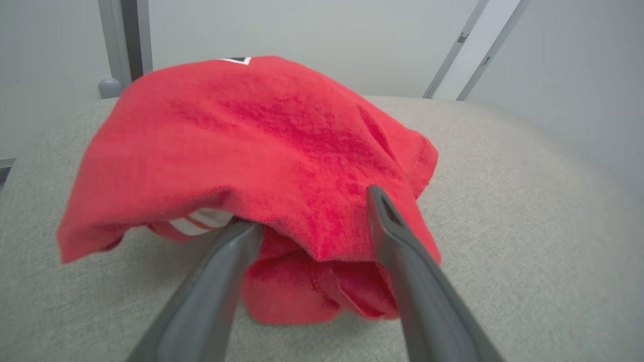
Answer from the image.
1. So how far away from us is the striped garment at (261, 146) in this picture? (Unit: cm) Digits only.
10.3
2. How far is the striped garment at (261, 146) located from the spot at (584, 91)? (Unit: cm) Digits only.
104.6
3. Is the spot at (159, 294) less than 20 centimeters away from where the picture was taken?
Yes.
